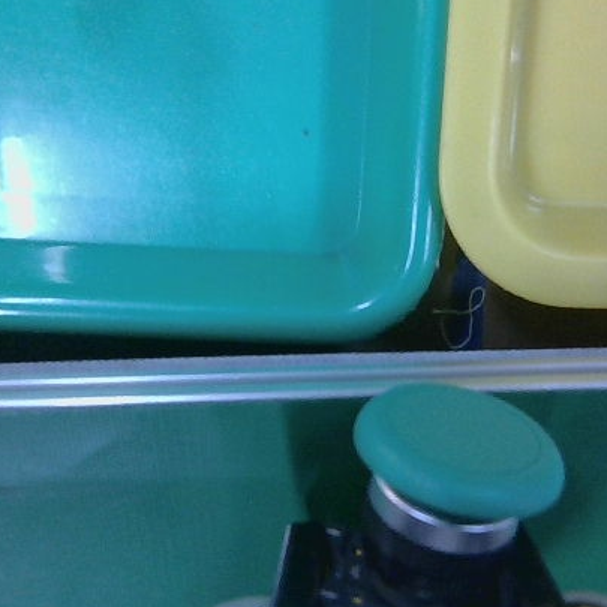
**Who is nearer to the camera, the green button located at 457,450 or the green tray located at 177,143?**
the green button

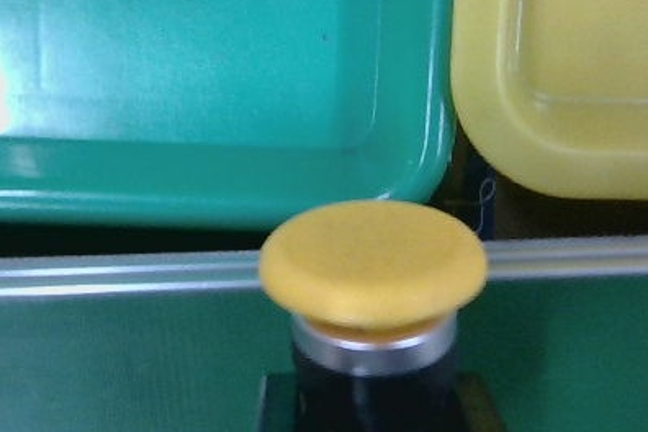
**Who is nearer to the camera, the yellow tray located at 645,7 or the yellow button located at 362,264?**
the yellow button

